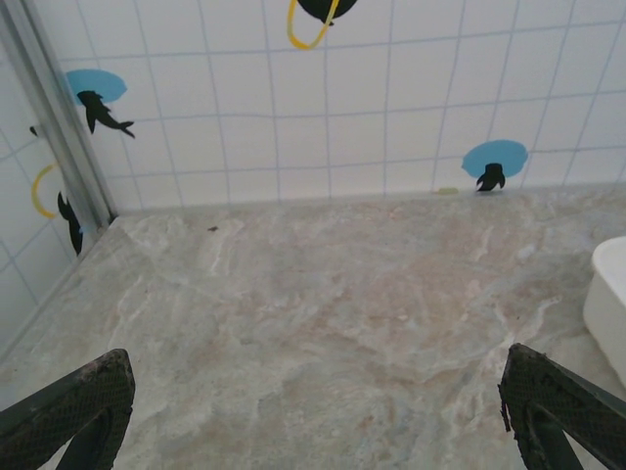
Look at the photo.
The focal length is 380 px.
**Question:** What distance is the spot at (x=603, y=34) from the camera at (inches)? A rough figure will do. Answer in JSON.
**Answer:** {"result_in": 18}

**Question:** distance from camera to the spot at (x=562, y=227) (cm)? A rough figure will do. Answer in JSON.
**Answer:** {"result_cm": 44}

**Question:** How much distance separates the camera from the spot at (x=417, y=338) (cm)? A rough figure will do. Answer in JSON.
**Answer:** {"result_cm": 33}

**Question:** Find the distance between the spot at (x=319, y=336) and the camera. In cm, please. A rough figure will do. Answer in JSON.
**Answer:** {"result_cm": 34}

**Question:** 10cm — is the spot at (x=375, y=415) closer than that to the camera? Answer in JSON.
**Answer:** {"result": false}

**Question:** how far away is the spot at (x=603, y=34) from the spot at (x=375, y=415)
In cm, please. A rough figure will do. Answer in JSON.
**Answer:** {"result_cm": 51}

